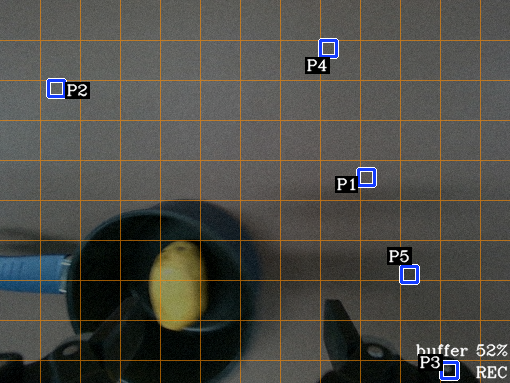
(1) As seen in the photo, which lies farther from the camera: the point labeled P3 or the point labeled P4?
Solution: point labeled P4
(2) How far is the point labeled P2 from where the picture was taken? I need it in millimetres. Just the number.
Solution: 327
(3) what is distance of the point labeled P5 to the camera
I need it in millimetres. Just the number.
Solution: 309
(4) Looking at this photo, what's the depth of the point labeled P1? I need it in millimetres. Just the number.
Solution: 300
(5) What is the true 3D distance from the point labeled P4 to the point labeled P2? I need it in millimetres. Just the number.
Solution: 285
